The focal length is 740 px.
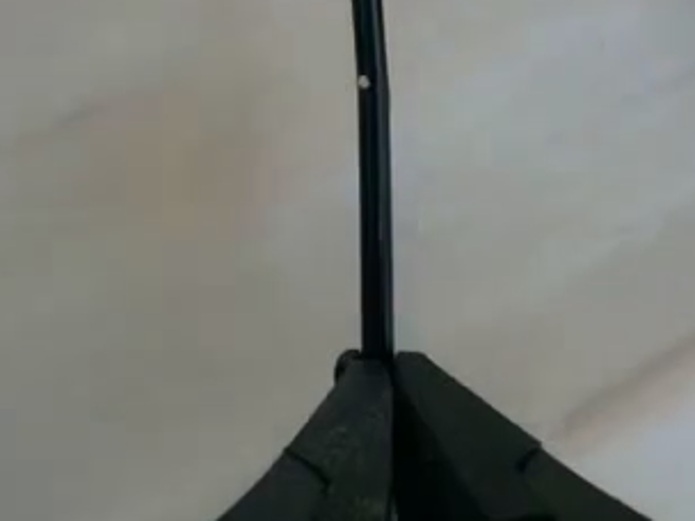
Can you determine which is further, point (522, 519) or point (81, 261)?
point (81, 261)

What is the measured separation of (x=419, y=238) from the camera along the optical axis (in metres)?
0.154

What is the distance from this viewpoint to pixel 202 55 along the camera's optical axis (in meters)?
0.136

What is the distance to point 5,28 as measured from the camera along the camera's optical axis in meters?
0.125

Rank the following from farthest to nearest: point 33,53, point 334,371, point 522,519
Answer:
point 334,371 → point 33,53 → point 522,519

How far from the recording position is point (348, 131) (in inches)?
5.77

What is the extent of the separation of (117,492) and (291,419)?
36 mm

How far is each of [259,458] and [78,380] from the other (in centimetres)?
3.8

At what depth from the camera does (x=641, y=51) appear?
166mm

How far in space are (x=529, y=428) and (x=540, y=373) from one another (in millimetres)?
12

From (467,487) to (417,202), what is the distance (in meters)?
0.092

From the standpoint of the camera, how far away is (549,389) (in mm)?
167

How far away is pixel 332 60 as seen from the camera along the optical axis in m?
0.144

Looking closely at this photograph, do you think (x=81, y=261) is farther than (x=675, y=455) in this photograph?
No

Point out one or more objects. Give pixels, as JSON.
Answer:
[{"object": "thin black paintbrush", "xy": [364, 90]}]

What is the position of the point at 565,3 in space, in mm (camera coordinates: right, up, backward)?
(46, 55, -159)

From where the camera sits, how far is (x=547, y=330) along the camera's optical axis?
16.5 centimetres

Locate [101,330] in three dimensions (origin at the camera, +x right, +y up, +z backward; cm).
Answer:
(-4.6, -1.3, -13.5)
